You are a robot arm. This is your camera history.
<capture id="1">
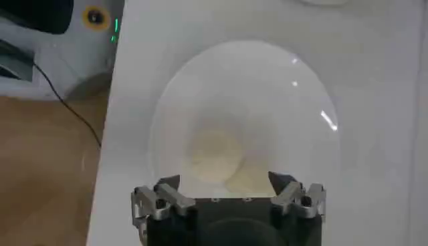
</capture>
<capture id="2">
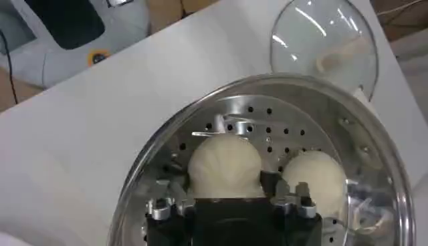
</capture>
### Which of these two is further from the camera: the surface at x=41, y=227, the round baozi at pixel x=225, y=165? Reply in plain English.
It would be the surface at x=41, y=227.

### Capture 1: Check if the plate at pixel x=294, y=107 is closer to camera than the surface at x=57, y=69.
Yep.

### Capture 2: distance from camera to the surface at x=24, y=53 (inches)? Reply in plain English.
I'd say 28.9 inches.

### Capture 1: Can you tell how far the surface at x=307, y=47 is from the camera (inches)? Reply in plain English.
Looks like 15.1 inches.

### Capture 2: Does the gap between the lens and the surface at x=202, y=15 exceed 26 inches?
Nope.

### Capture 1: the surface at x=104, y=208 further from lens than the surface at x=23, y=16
Nope.

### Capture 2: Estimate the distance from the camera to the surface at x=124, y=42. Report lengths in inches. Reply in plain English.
I'd say 31.9 inches.

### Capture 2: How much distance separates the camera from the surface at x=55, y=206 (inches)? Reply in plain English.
Maybe 12.4 inches.

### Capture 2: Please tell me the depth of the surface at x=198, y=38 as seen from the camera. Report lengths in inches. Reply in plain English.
That's 15.6 inches.

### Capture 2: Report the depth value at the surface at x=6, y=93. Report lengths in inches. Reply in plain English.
34.8 inches.

